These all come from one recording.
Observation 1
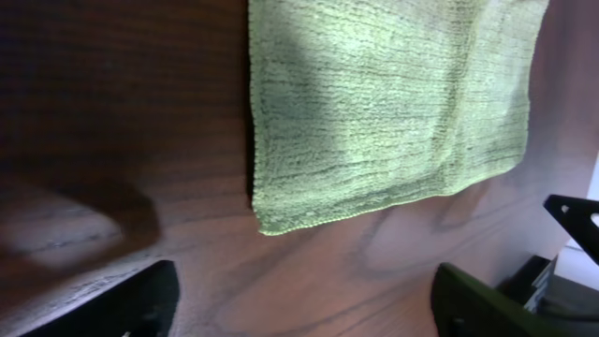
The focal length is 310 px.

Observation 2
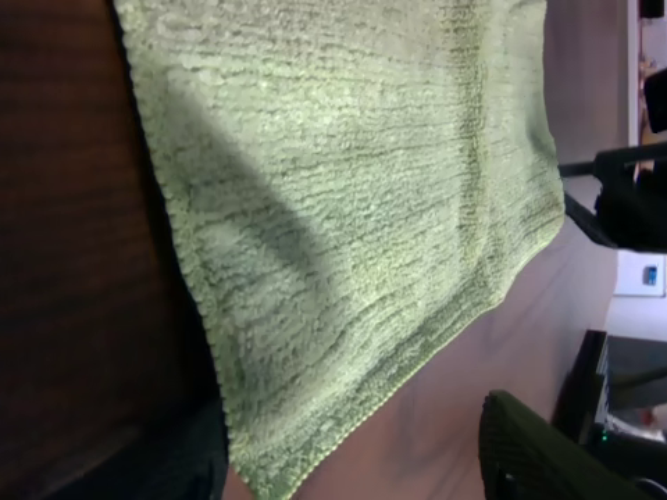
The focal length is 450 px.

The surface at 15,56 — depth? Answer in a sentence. The surface at 15,56 sits about 6.8 centimeters away.
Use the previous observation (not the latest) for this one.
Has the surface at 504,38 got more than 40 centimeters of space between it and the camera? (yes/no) No
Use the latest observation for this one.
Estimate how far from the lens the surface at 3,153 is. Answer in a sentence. The surface at 3,153 sits about 6.7 centimeters away.
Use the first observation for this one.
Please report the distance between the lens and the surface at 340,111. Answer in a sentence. It's 14.7 centimeters away.
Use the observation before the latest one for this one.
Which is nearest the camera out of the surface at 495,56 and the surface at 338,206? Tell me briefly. the surface at 338,206
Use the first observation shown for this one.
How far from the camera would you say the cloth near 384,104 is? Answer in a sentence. It's roughly 16.4 centimeters from the lens.
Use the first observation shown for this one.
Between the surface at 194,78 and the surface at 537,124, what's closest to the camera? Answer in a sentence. It looks like the surface at 194,78 is nearer.
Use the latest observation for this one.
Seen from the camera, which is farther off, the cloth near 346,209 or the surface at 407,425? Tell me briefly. The surface at 407,425.
